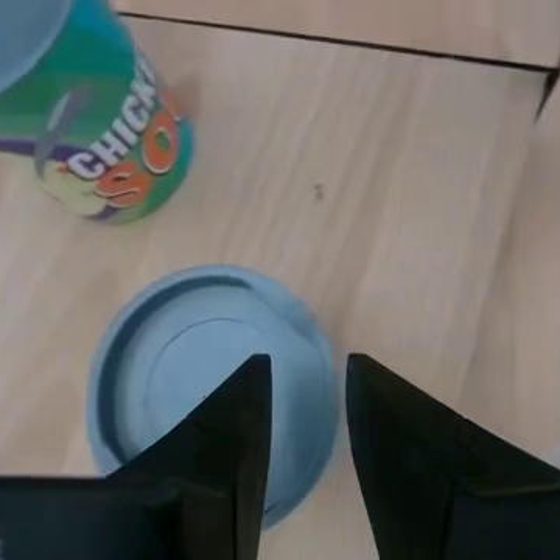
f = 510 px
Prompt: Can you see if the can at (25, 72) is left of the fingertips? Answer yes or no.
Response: yes

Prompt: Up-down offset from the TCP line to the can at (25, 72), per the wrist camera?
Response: Jog 6cm up.

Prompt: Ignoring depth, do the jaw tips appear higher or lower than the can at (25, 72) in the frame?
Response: The jaw tips are lower in the frame.

